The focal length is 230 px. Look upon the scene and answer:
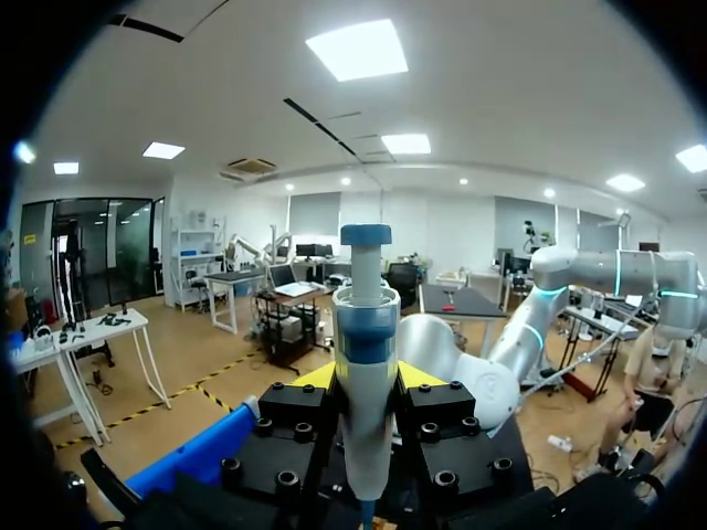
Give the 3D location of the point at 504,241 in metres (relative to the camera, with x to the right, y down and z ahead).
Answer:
(3.170, -0.788, 4.619)

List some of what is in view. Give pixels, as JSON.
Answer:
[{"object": "pipette", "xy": [367, 332]}]

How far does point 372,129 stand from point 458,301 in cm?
217.5

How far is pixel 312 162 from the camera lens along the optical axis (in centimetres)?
370.0

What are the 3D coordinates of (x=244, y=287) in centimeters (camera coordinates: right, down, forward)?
(-262.6, 25.7, 466.0)

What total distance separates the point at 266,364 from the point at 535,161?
431.8 cm

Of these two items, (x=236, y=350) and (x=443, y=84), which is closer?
(x=443, y=84)

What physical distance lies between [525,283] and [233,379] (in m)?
4.979

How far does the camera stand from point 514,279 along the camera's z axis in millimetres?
3909

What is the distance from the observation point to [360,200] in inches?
218.05

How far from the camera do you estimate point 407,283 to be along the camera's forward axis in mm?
3258

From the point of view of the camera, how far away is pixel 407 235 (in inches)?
205.46

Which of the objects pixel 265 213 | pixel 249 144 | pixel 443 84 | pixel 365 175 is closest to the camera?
pixel 443 84

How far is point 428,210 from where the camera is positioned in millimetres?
5027

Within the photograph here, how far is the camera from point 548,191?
10.846 feet

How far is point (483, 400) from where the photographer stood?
23.7 centimetres

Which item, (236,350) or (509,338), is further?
(236,350)

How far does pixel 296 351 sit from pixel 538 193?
514.1 cm
